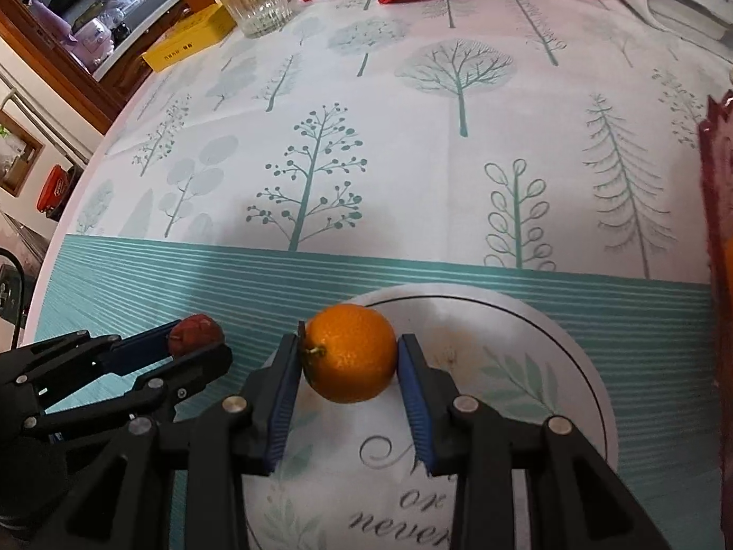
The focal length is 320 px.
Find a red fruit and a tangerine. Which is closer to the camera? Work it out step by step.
Red fruit: pixel (195, 332), depth ≈ 15.0 cm
Tangerine: pixel (348, 353), depth ≈ 10.5 cm
Depths: 10.5 < 15.0
Answer: tangerine
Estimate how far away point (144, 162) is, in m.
0.31
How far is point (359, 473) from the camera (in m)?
0.13
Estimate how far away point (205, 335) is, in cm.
15.2
